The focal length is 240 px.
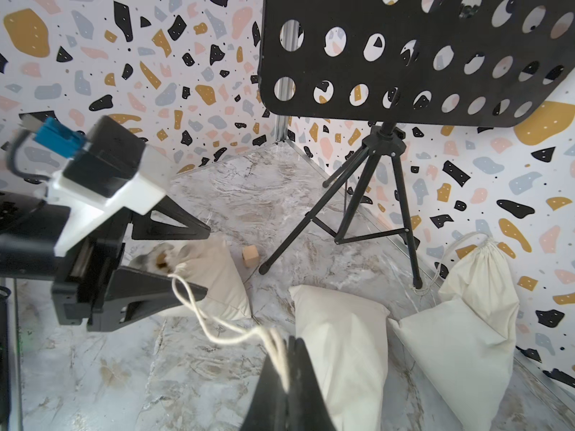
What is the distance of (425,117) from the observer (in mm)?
307

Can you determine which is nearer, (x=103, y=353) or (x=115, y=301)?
(x=115, y=301)

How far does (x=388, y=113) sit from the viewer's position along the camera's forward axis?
29.1cm

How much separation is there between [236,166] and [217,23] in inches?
12.64

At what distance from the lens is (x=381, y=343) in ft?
1.18

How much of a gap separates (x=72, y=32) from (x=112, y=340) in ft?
1.69

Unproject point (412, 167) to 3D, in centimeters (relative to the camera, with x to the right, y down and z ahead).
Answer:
(28.1, -10.0, 54.1)

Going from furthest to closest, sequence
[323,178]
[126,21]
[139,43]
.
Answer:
[323,178], [139,43], [126,21]

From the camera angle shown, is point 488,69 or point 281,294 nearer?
point 488,69

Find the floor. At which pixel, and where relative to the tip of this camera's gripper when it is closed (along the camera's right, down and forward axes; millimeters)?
[239,193], offset (-128, -104, 550)

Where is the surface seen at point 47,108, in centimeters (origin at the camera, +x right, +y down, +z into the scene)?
(-47.7, -19.9, 48.1)

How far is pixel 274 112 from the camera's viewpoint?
0.26 meters

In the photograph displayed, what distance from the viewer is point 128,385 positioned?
0.37 meters

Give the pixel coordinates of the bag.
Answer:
(217,284)

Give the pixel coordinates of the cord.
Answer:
(210, 324)

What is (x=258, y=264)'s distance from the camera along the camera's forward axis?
52.0 centimetres

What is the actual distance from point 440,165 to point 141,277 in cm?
54.2

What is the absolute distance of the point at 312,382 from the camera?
70mm

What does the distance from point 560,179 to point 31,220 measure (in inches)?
24.58

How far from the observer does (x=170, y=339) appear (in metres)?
0.41
